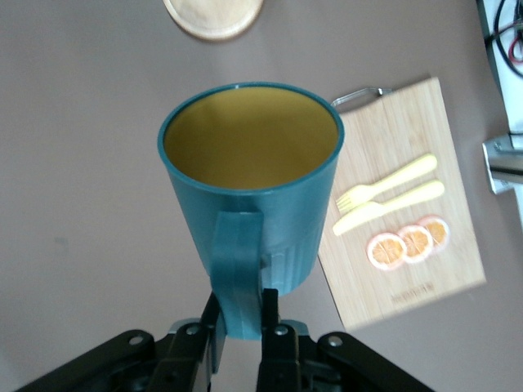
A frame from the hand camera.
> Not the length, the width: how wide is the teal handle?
1.9 cm.
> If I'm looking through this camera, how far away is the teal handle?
11.7 cm.
